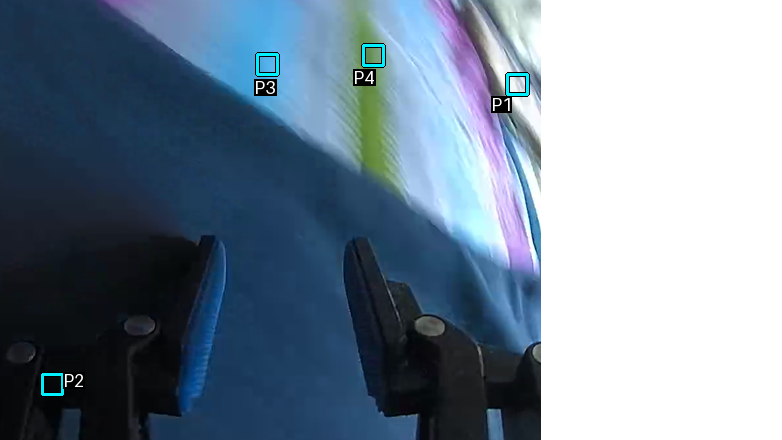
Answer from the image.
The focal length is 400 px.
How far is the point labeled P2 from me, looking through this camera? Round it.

6 cm.

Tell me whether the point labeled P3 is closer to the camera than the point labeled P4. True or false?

True.

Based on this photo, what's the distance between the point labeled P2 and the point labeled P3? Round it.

18 cm.

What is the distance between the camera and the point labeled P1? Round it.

64 cm.

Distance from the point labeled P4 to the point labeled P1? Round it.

54 cm.

